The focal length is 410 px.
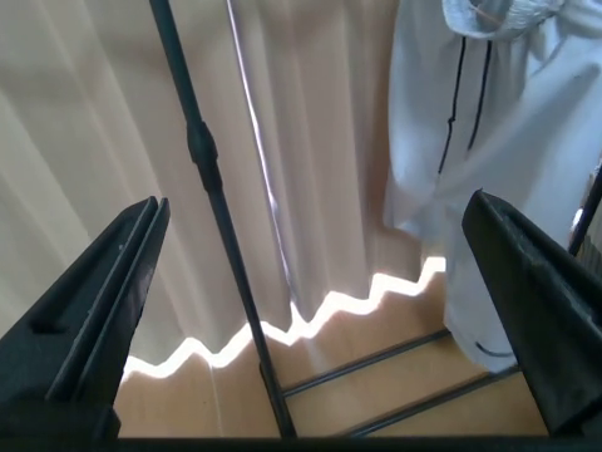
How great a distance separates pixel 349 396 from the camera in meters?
1.031

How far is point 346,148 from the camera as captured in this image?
0.818m

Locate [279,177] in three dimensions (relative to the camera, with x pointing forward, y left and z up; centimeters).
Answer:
(81.9, 4.6, 9.8)

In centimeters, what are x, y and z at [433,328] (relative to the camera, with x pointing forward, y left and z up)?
(113.9, -36.2, -28.1)

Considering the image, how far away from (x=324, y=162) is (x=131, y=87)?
379 millimetres

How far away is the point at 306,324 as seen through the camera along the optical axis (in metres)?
1.158

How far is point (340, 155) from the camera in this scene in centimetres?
82.2

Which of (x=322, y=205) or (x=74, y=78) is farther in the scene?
(x=322, y=205)

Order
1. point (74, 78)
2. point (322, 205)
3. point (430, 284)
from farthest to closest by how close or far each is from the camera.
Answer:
1. point (430, 284)
2. point (322, 205)
3. point (74, 78)

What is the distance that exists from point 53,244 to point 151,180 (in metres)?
0.230

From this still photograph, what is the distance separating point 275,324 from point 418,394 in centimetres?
40.2

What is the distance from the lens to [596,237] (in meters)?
0.876

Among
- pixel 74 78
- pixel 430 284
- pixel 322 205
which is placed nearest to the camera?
pixel 74 78

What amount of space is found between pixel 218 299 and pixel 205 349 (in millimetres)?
187

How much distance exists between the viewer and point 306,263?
1.006m

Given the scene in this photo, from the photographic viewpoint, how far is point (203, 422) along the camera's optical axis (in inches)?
39.67

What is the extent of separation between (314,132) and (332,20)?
19.5 centimetres

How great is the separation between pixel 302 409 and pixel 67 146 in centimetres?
79.3

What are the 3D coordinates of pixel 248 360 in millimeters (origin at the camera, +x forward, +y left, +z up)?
(1121, 145, -371)

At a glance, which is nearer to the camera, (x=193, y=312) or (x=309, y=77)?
(x=309, y=77)

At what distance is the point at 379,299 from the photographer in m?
1.218

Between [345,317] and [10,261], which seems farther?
[345,317]

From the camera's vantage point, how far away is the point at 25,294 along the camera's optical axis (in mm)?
817
